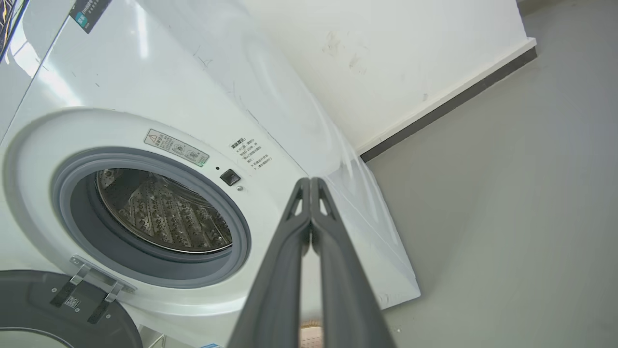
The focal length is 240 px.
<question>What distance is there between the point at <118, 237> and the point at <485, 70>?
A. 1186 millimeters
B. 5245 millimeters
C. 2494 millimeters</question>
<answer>A. 1186 millimeters</answer>
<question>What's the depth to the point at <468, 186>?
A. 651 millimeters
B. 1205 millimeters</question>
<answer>A. 651 millimeters</answer>
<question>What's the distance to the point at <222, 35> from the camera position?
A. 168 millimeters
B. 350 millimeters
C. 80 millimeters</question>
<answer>B. 350 millimeters</answer>
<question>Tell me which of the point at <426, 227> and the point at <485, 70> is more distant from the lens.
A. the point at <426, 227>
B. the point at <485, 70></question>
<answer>B. the point at <485, 70></answer>
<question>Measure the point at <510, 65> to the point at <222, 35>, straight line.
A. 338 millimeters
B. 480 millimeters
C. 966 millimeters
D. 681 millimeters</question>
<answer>C. 966 millimeters</answer>
